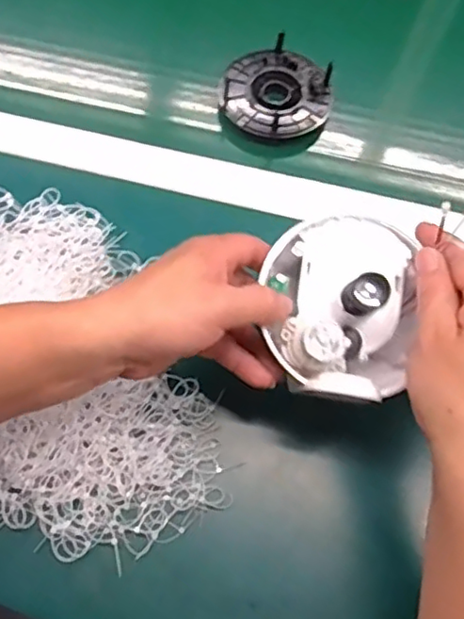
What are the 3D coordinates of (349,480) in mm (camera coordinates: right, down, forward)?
(87, 128, 468)

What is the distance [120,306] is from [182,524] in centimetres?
17.2

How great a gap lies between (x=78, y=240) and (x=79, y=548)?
9.07 inches

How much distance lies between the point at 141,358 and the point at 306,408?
17.8 cm

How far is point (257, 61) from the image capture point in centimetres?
57.2

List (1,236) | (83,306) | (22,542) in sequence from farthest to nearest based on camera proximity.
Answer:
(1,236), (22,542), (83,306)

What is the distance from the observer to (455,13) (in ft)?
2.798

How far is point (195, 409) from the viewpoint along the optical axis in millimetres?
448

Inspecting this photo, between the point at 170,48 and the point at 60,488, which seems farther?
the point at 170,48

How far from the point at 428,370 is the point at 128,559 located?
230 mm

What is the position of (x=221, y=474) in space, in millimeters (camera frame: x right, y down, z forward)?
(-8, 116, 433)

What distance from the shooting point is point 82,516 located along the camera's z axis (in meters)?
0.411

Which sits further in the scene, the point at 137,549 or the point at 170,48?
the point at 170,48

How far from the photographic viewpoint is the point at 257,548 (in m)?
0.420

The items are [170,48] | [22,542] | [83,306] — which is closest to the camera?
[83,306]

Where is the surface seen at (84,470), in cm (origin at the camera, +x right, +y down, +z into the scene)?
(-10.2, 11.0, 41.4)

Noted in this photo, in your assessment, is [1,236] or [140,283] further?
[1,236]

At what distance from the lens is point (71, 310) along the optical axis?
33.7cm

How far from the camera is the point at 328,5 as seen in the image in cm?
97.2

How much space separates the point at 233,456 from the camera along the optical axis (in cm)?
44.1

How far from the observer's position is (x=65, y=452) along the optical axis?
1.356ft

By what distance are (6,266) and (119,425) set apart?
152 millimetres

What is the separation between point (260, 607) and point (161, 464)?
111 millimetres
